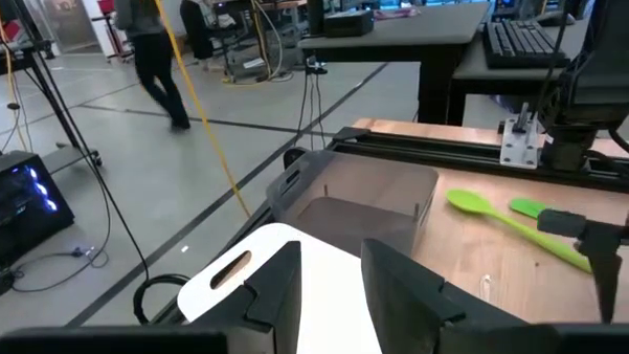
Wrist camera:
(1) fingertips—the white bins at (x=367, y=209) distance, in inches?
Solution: 15.6 inches.
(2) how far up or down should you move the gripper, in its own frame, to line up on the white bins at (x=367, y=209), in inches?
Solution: 5.5 inches down.
